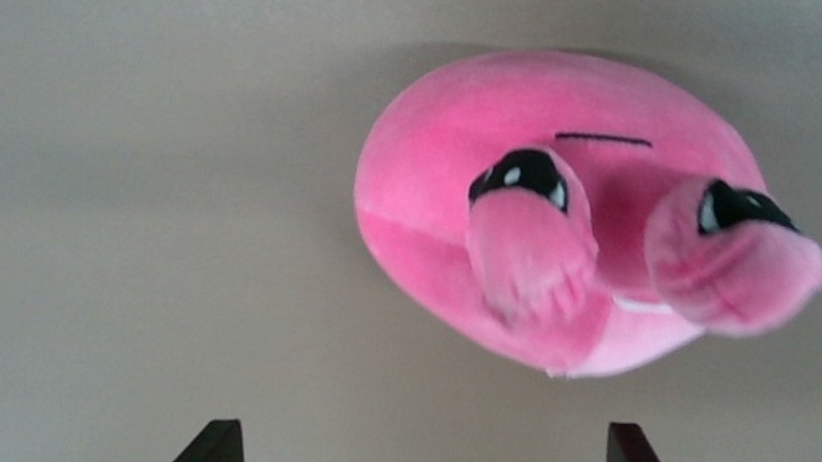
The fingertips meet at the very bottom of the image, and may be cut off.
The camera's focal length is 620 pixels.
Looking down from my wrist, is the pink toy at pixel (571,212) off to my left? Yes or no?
No.

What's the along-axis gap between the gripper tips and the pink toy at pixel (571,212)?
The pink toy at pixel (571,212) lies ahead of the gripper tips, along the gripper axis, by 0.5 inches.

